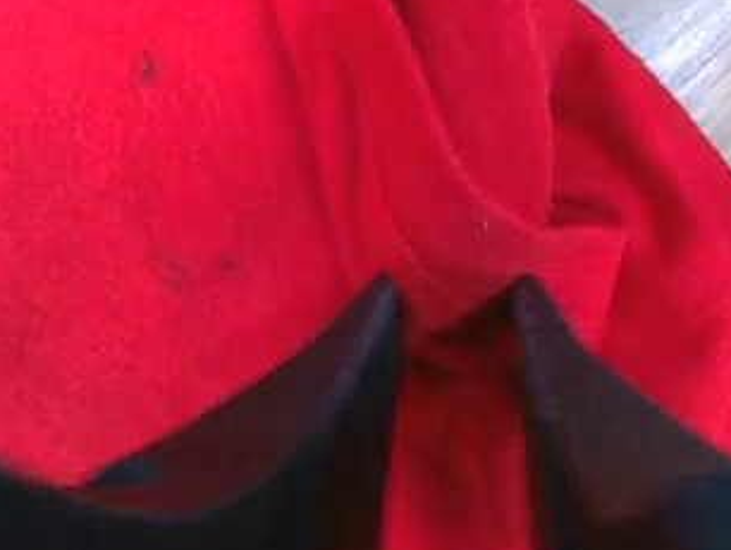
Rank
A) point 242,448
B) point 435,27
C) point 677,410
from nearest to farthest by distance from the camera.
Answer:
point 242,448 → point 435,27 → point 677,410

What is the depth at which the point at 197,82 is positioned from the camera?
0.157 m

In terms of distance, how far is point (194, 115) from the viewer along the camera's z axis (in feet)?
0.520

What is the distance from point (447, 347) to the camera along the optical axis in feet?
0.505

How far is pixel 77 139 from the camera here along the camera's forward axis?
0.159 m

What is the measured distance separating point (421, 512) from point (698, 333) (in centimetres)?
5.7

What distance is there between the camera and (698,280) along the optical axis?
15.4 cm

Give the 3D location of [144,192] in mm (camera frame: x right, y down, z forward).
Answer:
(-37, -14, 162)

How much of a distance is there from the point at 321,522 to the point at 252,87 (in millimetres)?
93

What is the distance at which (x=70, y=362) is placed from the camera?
170 millimetres

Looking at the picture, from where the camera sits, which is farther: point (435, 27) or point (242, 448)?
point (435, 27)

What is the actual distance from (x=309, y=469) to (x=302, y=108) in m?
0.090

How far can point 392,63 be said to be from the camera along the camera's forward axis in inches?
5.23

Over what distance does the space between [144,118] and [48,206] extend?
2.2 centimetres

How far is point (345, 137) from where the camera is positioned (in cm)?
15.0

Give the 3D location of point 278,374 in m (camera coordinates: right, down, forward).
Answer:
(-0.009, 0.010, 0.105)

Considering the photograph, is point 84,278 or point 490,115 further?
point 84,278

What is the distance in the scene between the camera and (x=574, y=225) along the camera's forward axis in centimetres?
14.8

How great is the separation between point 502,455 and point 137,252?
0.232 feet

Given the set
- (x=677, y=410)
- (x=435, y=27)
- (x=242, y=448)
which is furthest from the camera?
(x=677, y=410)

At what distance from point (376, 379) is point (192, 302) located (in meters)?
0.063

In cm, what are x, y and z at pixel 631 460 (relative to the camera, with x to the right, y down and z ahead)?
(2.2, 1.5, 7.5)

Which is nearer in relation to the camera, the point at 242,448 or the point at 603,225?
the point at 242,448
